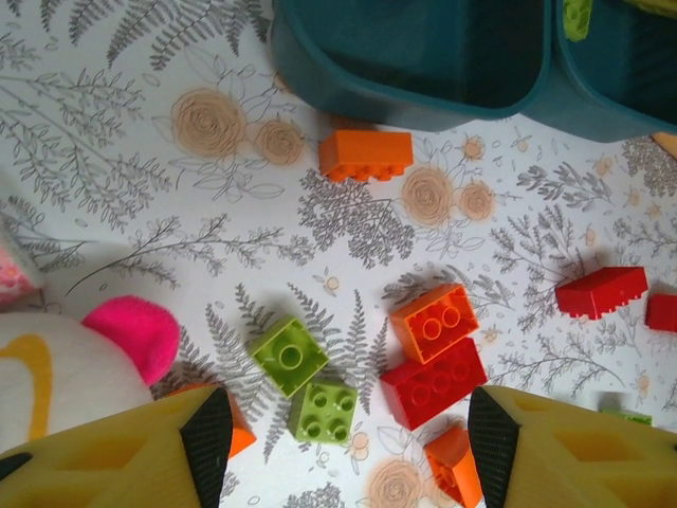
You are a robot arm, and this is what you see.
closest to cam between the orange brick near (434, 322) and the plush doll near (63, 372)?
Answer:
Pretty sure it's the plush doll.
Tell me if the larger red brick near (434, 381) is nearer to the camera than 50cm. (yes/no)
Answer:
yes
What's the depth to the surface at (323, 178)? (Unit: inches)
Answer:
Approximately 10.0in.
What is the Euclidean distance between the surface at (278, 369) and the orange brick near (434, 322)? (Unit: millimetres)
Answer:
Straight line: 101mm.
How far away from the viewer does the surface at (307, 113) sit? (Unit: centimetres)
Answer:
Close to 25.3cm.
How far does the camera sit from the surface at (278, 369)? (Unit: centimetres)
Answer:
22.0cm from the camera.
